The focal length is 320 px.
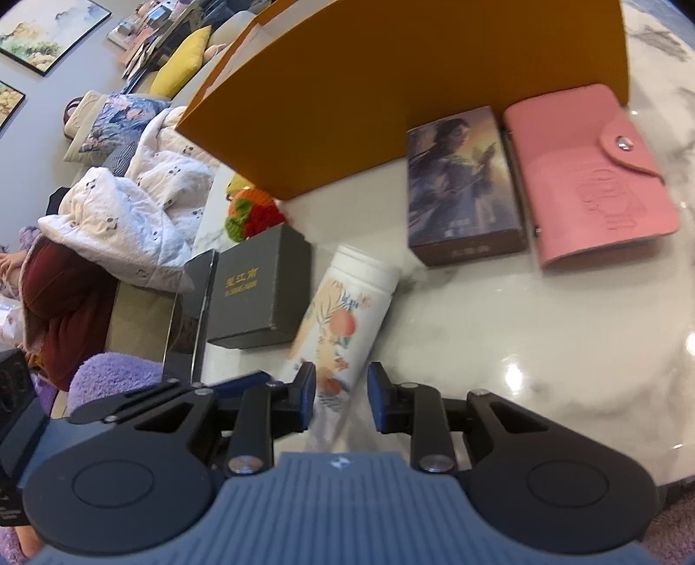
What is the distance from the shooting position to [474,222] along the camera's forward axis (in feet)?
0.456

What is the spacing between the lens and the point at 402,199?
0.655ft

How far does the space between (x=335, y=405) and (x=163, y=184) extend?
79.1 centimetres

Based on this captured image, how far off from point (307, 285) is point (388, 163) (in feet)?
0.340

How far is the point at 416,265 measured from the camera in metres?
0.178

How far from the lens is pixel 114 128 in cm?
99.3

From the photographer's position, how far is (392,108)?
17.1 centimetres

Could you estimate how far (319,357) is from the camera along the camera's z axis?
16.0 centimetres

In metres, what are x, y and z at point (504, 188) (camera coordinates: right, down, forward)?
(0.076, -0.049, 0.134)

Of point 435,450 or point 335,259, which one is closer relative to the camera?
point 435,450

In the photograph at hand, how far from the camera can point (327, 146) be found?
0.208 m

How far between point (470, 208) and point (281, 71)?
0.127 m

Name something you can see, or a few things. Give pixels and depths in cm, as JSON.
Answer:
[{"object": "white quilt", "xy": [139, 217], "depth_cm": 60.9}, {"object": "tube", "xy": [343, 313], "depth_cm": 15.6}, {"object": "picture card box", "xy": [460, 186], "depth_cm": 14.9}, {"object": "tall open orange box", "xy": [413, 95], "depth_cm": 15.9}]

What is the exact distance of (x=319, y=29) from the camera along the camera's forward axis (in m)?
0.123

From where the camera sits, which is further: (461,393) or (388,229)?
(388,229)

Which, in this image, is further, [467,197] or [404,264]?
[404,264]

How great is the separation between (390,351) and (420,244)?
0.058 metres

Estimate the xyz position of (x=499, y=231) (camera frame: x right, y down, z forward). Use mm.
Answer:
(69, -27, 131)
